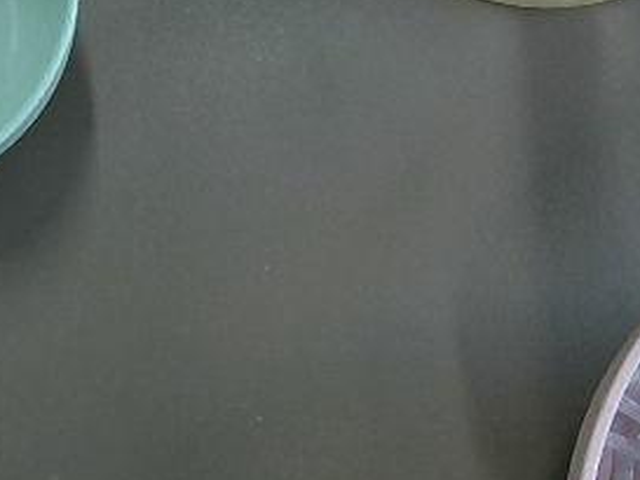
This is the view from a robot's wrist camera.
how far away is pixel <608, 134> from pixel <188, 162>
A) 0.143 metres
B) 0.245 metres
A

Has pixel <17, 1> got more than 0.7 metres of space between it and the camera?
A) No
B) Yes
A

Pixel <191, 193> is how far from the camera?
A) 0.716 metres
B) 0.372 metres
B

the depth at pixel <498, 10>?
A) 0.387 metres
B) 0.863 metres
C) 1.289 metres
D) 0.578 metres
A

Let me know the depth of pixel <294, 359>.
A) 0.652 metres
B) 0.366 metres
B

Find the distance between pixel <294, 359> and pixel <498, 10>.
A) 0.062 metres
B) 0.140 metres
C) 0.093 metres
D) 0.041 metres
B

